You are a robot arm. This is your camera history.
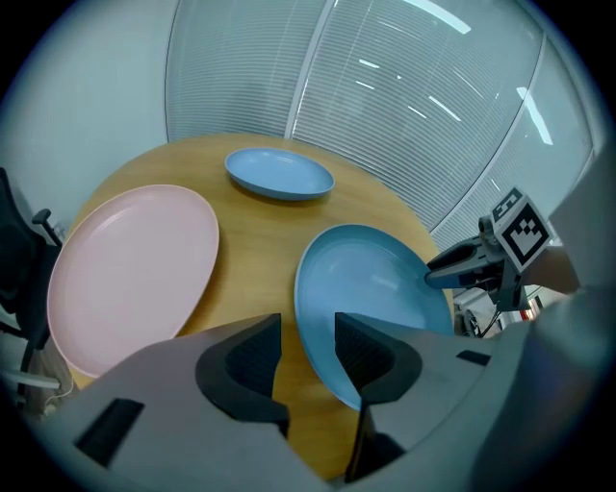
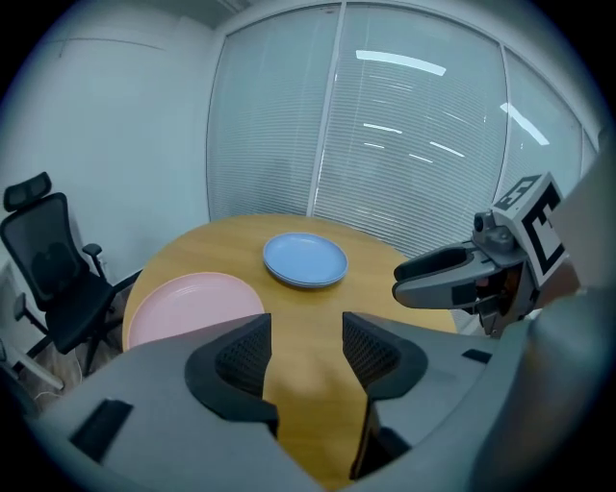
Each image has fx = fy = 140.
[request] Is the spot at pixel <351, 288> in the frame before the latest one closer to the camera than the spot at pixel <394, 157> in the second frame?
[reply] yes
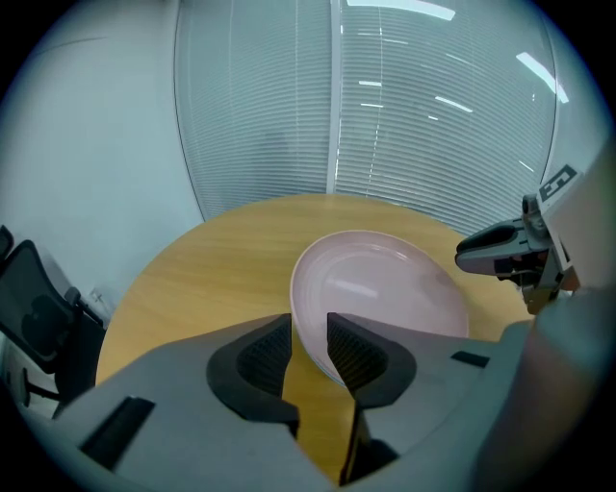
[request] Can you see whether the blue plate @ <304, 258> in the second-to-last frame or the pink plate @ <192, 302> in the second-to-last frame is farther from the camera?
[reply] the blue plate
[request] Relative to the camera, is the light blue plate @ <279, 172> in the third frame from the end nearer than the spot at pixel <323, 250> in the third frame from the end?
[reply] no
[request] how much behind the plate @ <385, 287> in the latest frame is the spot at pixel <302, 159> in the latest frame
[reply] 425mm
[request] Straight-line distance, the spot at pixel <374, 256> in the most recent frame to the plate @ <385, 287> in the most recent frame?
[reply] 66mm
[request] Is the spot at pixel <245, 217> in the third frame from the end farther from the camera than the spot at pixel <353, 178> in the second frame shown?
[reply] no
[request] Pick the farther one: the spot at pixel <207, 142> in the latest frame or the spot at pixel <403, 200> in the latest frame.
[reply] the spot at pixel <207, 142> in the latest frame
